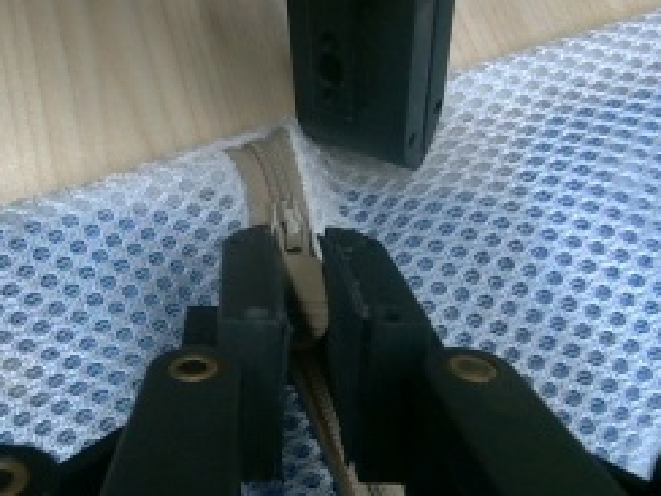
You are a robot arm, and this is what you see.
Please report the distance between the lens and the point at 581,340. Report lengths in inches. about 4.7 in
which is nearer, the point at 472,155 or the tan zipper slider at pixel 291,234 the tan zipper slider at pixel 291,234
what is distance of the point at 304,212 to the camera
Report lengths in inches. about 4.0 in
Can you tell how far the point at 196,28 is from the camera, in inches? about 5.0 in
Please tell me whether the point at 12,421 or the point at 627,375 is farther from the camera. the point at 627,375
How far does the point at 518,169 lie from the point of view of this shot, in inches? about 5.0 in
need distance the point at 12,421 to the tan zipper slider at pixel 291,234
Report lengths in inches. about 2.3 in
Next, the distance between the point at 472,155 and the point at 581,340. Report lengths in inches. about 1.6 in
